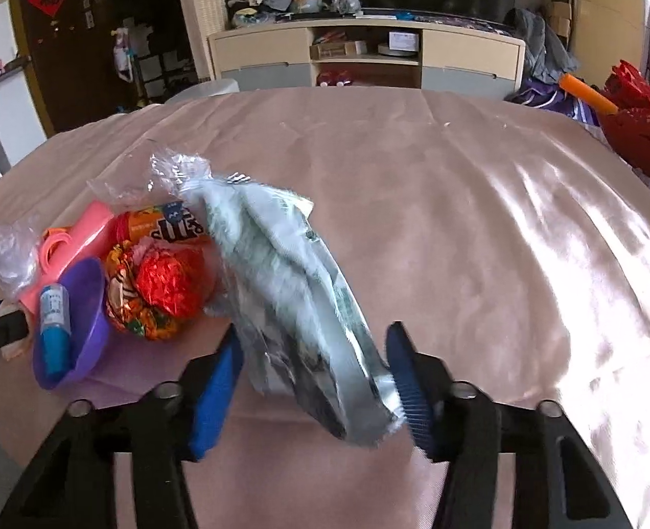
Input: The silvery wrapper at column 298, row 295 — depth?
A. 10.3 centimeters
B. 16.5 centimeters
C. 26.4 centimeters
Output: A
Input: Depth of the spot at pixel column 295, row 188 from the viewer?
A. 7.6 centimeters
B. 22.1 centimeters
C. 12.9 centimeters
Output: B
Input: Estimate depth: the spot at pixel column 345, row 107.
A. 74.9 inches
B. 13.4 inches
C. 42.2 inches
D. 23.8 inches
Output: B
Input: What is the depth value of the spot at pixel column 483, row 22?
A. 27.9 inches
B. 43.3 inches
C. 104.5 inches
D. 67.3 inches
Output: B
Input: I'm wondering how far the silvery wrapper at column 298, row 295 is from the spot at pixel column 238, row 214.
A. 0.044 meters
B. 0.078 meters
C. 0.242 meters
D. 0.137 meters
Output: A
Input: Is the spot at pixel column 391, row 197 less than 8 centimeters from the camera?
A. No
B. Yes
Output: A
